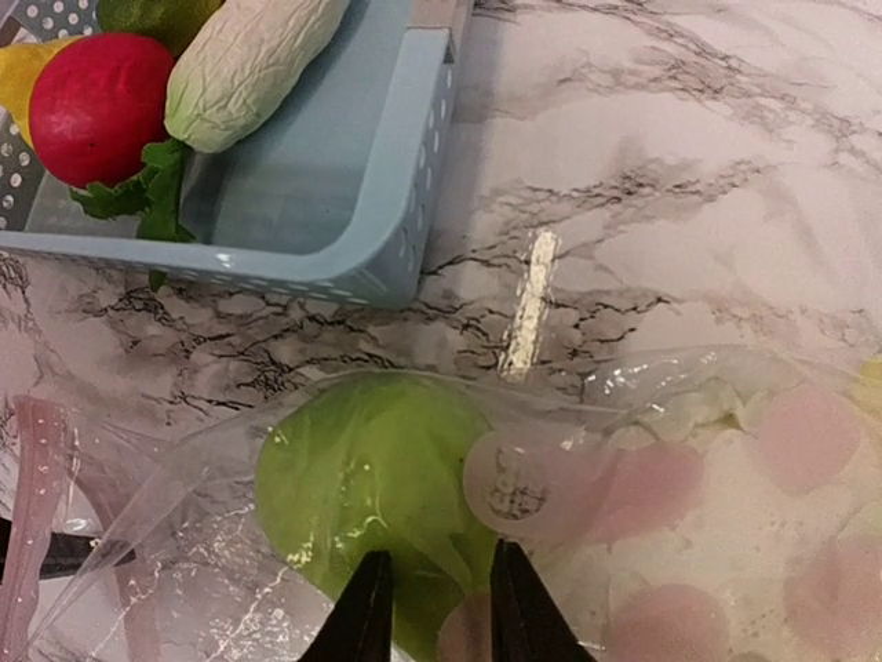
Suppose scene points in front of the lens get negative z values. Which object's z is the minimum of the two, the white ridged vegetable at pixel (x=245, y=58) or the green fruit at pixel (x=360, y=472)? The white ridged vegetable
If the image is read out row by row starting from the top, is the red fruit at pixel (x=99, y=93) reached after the green fruit at pixel (x=360, y=472)? No
Tearing strips off a print of this image starting at its bottom, which of the red fruit at pixel (x=99, y=93) or the green fruit at pixel (x=360, y=472) is torn away first? The green fruit
Seen from behind a backlit sign showing this photo, does the green fruit at pixel (x=360, y=472) appear to the left or right of the red fruit at pixel (x=99, y=93)? Left
If you ran a tape measure from the lens to each object, which of the green fruit at pixel (x=360, y=472) or the red fruit at pixel (x=99, y=93) would give the smaller reading? The green fruit
Of the white ridged vegetable at pixel (x=245, y=58) and the red fruit at pixel (x=99, y=93), how many sit further right in the photo than the red fruit at pixel (x=99, y=93): none or one? One
